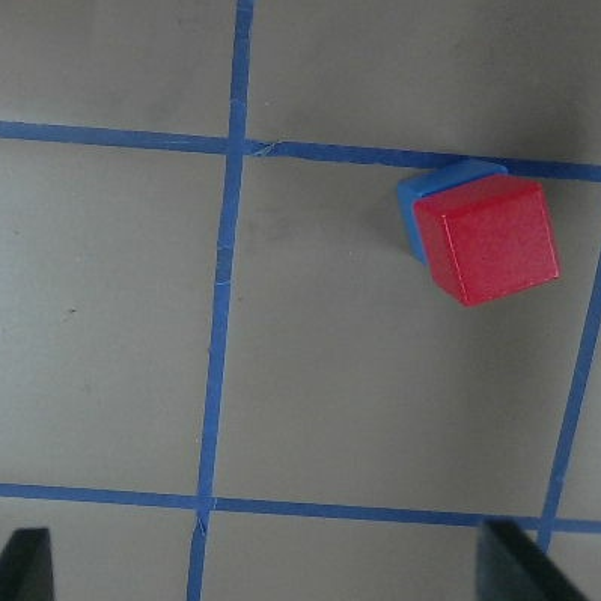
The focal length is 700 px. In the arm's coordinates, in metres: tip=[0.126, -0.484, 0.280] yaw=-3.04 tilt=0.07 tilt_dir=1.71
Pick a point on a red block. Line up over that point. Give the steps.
Red block: at (484, 228)
Going straight down, the gripper lands at: (226, 296)
Error right in the picture ≈ 0.123 m
Error up in the picture ≈ 0.050 m
Picture right, in the arm's axes = (cos(yaw), sin(yaw)) = (cos(-3.04), sin(-3.04)) = (-0.995, -0.101)
Picture up, in the arm's axes = (-sin(yaw), cos(yaw)) = (0.101, -0.995)
Move = error right * picture right + error up * picture up = 0.123 * (-0.995, -0.101) + 0.050 * (0.101, -0.995) = (-0.117, -0.062) m
Target = tip + move = (0.126, -0.484) + (-0.117, -0.062) = (0.009, -0.546) m
Length of the move = sqrt((-0.117)^2 + (-0.062)^2) = 0.132 m
Lined up already (within 0.02 m)? 0.132 >= 0.02, so no
